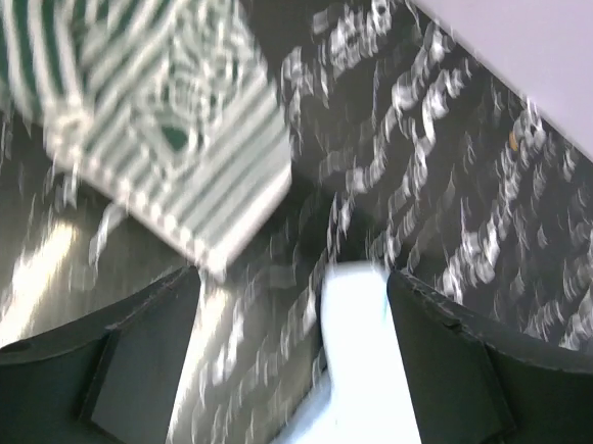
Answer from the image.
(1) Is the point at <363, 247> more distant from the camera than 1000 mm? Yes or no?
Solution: No
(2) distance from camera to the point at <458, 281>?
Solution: Roughly 452 mm
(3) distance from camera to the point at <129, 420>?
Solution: Roughly 88 mm
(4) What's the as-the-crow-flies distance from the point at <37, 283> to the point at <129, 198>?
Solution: Roughly 95 mm
